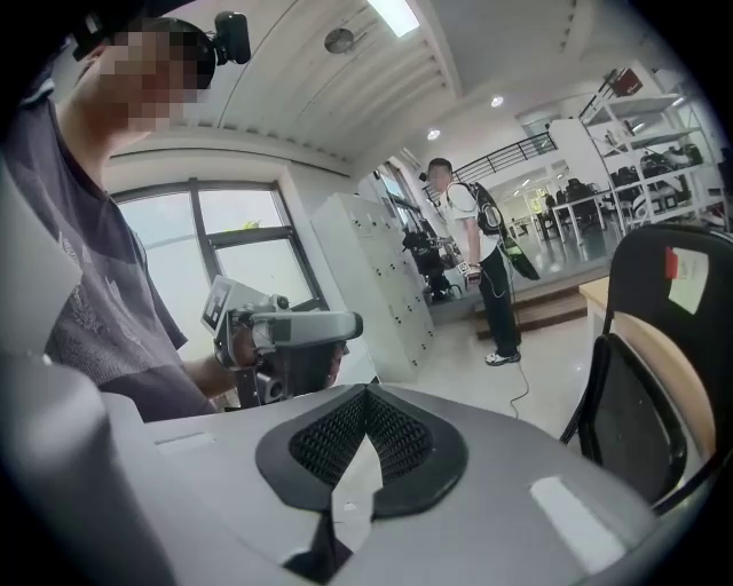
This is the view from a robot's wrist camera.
Depth-wise, of the spot at 427,264 and the spot at 233,205, the nearer is the spot at 233,205.
From where the picture was taken, the spot at 317,321 is about 0.15 m away.
From the camera's viewpoint, the closer of the spot at 353,285 and the spot at 392,213 is the spot at 353,285.
